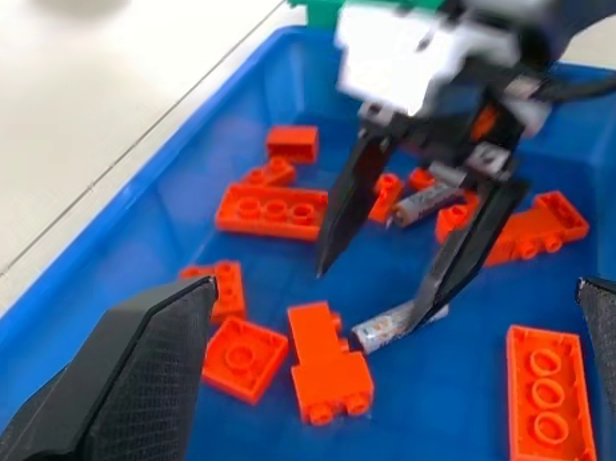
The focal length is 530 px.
Compute the depth of the surface at x=54, y=197 in camera coordinates. Roughly is fine.

In camera coordinates, the surface at x=54, y=197 has a depth of 32 cm.

The surface at x=39, y=8 and the surface at x=522, y=373: which is further from the camera?

Between the surface at x=39, y=8 and the surface at x=522, y=373, the greater distance from the camera belongs to the surface at x=39, y=8.

Tell me the distance from the viewpoint to the surface at x=554, y=345. Roughly is fine.

Measured from the camera, the surface at x=554, y=345 is 22 cm away.

For this image, determine the depth of the surface at x=342, y=457. Roughly is fine.

Along the camera's viewing axis, the surface at x=342, y=457 is 20 cm out.

Need to know how much deeper the surface at x=159, y=169 is than the surface at x=586, y=405. Roughly is fine.

The surface at x=159, y=169 is more remote from the camera than the surface at x=586, y=405 by 5 cm.

Could you work out the distance between the surface at x=39, y=8 and the surface at x=586, y=405? Roughly is fine.

The vector from the surface at x=39, y=8 to the surface at x=586, y=405 has a length of 58 cm.

